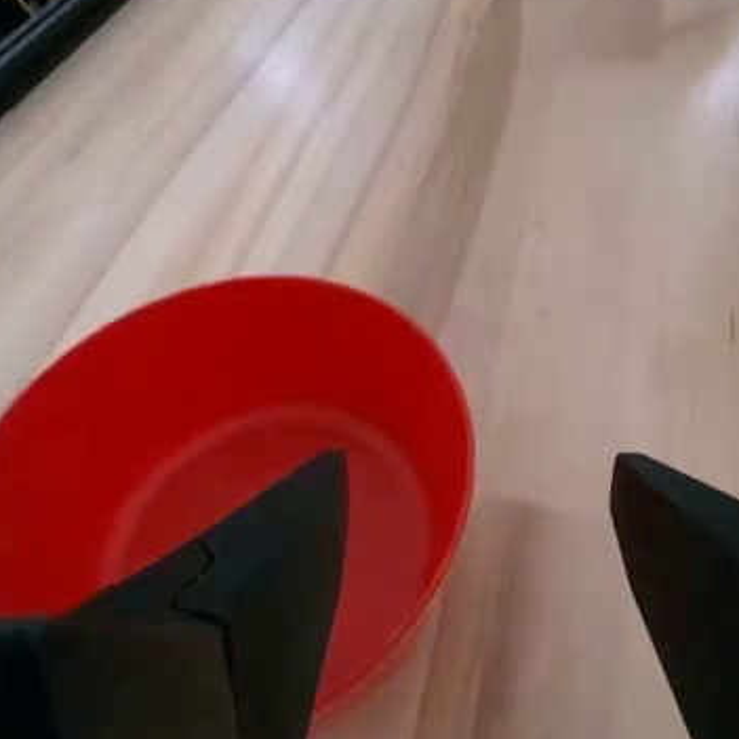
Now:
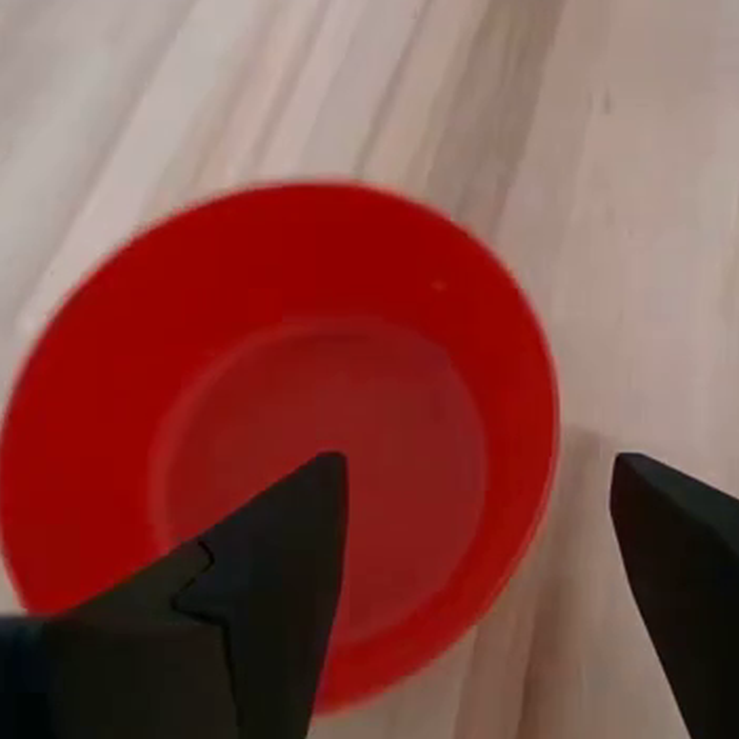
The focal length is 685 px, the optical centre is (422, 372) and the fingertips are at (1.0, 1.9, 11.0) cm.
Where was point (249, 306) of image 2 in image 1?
[214, 395]
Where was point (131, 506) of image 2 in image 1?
[83, 581]
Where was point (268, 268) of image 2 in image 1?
[233, 356]
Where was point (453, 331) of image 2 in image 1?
[395, 412]
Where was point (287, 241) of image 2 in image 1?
[250, 328]
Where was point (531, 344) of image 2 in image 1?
[460, 418]
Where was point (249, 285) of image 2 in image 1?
[215, 373]
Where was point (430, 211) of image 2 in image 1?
[383, 303]
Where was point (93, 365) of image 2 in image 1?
[61, 437]
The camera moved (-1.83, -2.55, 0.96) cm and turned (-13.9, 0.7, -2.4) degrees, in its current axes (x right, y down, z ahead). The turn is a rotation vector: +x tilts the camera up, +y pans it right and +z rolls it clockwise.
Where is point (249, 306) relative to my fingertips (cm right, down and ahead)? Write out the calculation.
Same point in image 1: (214, 395)
Lens distortion: small
Corrected for the turn = (214, 395) rotated by (13.9, -0.7, 2.4) degrees = (203, 217)
Disparity in y = 217 − 306 = -89 px
Pixels from centre = 217 − 372 = -155 px
Depth = (focal length × move down − pixels from centre × move ahead) / disparity = (685 × (-2.55) − (-155) × 0.96) / (-89) = (-1746.75 − (-148.8)) / (-89) = -1597.95 / (-89) = 18.0 cm
Right of the camera = (x − centre x) × depth / focal length = (249 − 422) × 18.0 / 685 = -4.5 cm
Down from the camera = (y − centre y) × depth / focal length = (306 − 372) × 18.0 / 685 = -1.7 cm
From the fingertips = (right, down, depth) − fingertips = (-4.5, -1.7, 18.0) − (1.0, 1.9, 11.0) = (-5.5, -3.6, 7.0) cm
Between the fingers? no
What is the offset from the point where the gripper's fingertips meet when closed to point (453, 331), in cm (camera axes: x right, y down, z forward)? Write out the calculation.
Same point in image 1: (395, 412)
Lens distortion: small
Corrected for the turn = (395, 412) rotated by (13.9, -0.7, 2.4) degrees = (388, 243)
Disparity in y = 243 − 331 = -88 px
Pixels from centre = 243 − 372 = -129 px
Depth = (focal length × move down − pixels from centre × move ahead) / disparity = (685 × (-2.55) − (-129) × 0.96) / (-88) = (-1746.75 − (-123.84)) / (-88) = -1622.91 / (-88) = 18.4 cm
Right of the camera = (x − centre x) × depth / focal length = (453 − 422) × 18.4 / 685 = 0.8 cm
Down from the camera = (y − centre y) × depth / focal length = (331 − 372) × 18.4 / 685 = -1.1 cm
From the fingertips = (right, down, depth) − fingertips = (0.8, -1.1, 18.4) − (1.0, 1.9, 11.0) = (-0.2, -3.0, 7.4) cm
Between the fingers? no
